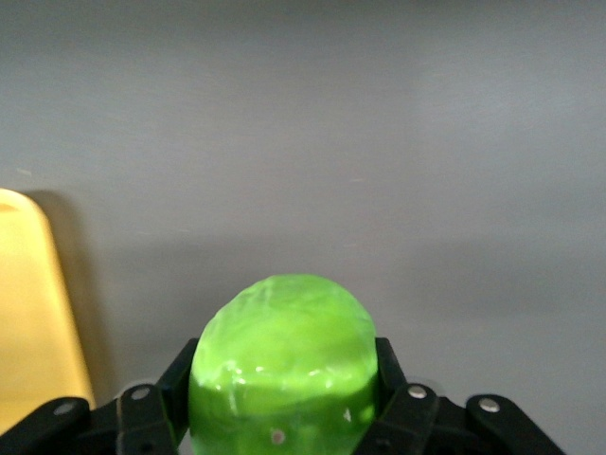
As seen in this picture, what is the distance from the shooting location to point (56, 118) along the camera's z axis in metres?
0.34

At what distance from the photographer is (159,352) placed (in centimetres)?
38.8

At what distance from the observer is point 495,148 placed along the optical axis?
330mm

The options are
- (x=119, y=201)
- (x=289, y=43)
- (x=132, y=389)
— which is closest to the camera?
(x=132, y=389)

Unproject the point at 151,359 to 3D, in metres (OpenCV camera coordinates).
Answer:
(-0.165, 0.140, 0.390)

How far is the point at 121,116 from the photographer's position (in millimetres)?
340

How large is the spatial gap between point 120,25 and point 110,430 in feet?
1.13

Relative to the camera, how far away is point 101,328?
38.5 centimetres

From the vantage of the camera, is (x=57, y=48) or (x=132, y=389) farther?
(x=57, y=48)

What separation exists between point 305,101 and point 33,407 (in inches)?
17.31

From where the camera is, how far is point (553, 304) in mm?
355

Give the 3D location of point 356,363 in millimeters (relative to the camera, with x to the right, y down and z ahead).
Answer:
(17, 44, 119)

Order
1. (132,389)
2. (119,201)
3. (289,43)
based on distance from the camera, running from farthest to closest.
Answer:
(119,201) > (289,43) > (132,389)

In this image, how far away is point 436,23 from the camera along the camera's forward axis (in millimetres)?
311

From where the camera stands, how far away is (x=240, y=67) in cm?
32.6

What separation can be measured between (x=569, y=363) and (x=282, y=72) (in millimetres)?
400

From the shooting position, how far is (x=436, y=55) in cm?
31.6

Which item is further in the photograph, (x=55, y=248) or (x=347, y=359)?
(x=55, y=248)

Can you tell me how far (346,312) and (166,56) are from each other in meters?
0.30

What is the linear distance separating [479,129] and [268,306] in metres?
0.28

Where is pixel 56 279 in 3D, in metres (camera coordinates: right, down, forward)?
(-0.255, 0.051, 0.371)

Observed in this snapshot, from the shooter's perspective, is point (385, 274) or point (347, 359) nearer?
point (347, 359)

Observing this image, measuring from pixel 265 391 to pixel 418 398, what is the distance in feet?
0.15
